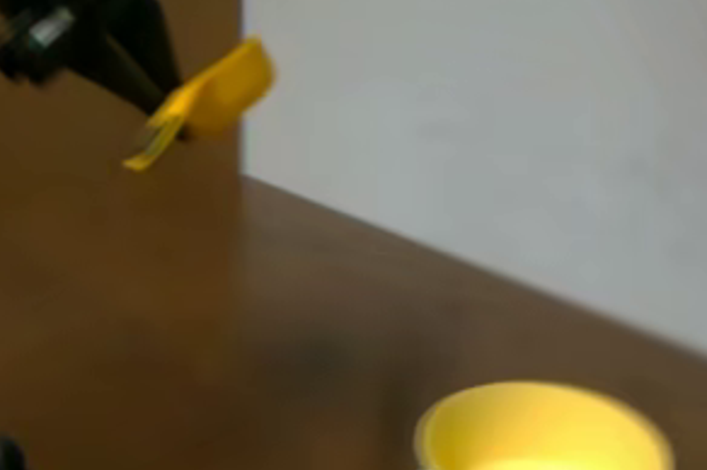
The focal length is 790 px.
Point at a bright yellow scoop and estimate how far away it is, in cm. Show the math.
Position in the image: (219, 93)
Edge pixels: (180, 87), (214, 134)
Apparent size = √((214 - 180)² + (134 - 87)²) = 58 px
Real size ≈ 3.0 cm
Depth = focal length · real size / apparent size = 790 · 3.0 / 58 = 40.9 cm
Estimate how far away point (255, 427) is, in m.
0.526
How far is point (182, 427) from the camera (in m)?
0.520
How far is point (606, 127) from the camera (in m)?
0.720
